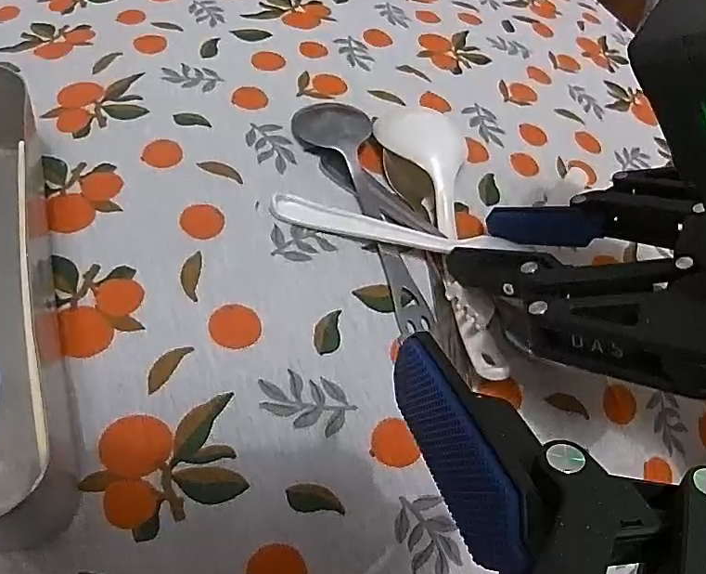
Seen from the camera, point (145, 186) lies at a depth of 26 centimetres.
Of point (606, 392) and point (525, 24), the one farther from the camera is point (525, 24).
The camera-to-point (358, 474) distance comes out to 21 centimetres.
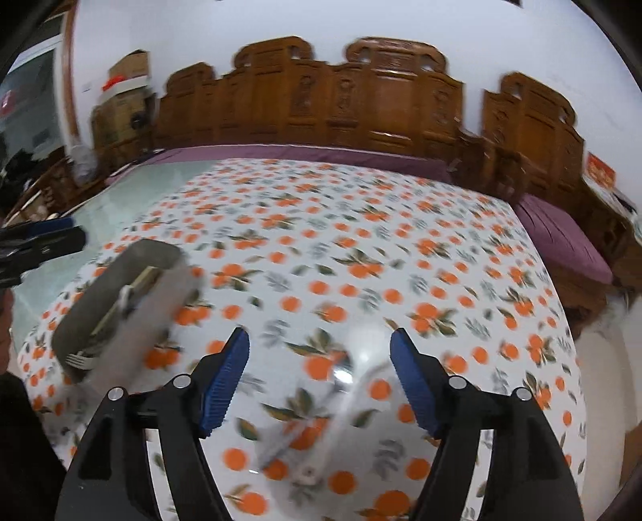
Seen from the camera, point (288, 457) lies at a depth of 15 centimetres.
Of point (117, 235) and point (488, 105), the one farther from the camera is point (488, 105).
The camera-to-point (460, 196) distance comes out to 50 centimetres.
